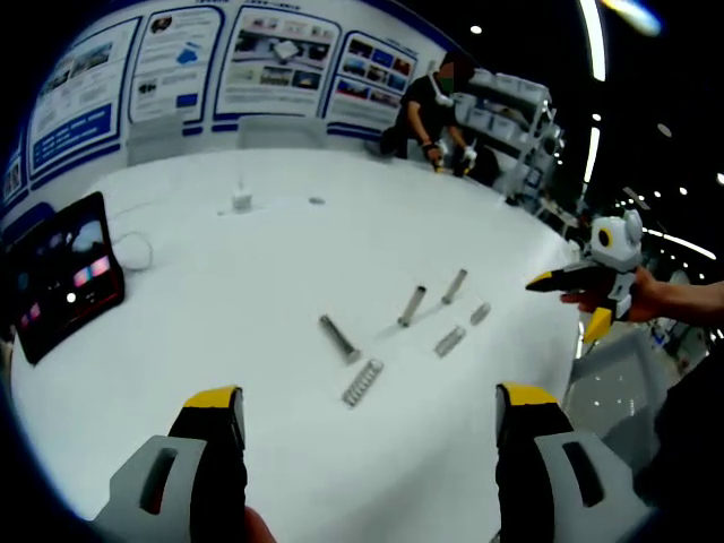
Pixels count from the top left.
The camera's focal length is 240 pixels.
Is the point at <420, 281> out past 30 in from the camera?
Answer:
no
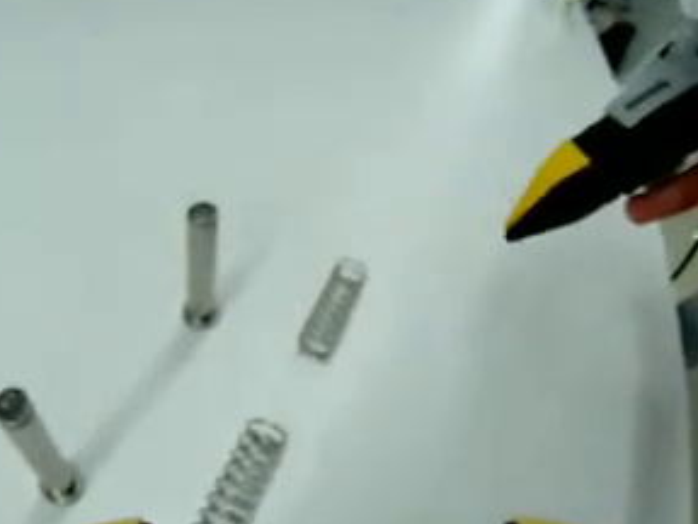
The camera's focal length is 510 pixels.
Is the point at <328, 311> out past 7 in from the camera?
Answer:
yes
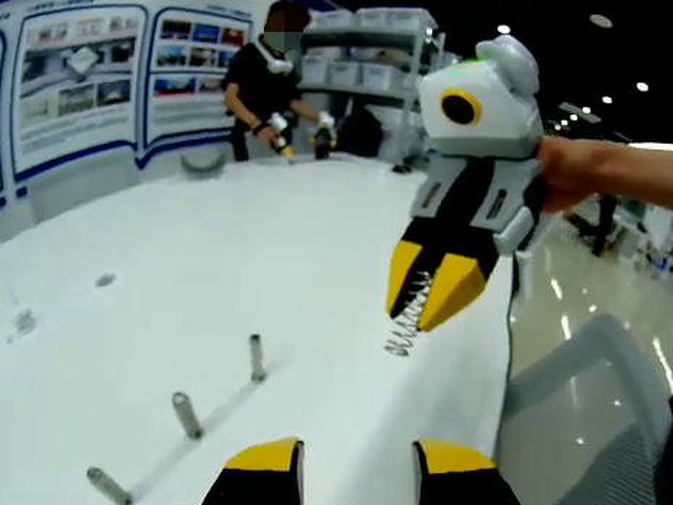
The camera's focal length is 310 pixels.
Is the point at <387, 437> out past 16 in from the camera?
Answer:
no
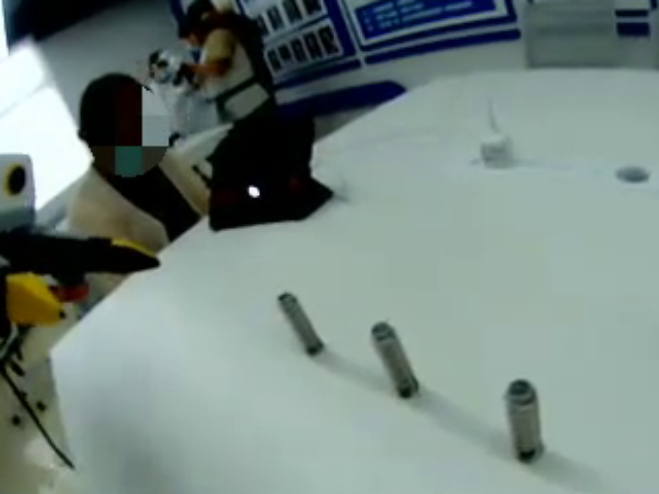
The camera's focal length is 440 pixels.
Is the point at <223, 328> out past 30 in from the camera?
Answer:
no
